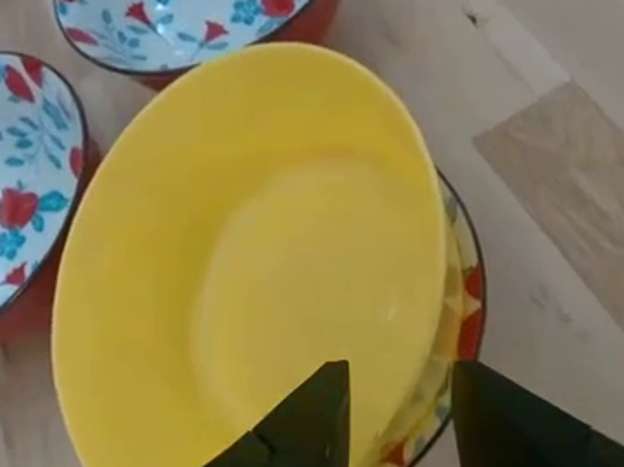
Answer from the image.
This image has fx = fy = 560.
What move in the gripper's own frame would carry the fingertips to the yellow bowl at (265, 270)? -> Left by 38 millimeters; up by 2 millimeters; forward by 69 millimeters.
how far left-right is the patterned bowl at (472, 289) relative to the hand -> Right by 18 millimeters.
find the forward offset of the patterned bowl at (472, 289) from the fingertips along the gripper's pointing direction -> 31 millimeters.
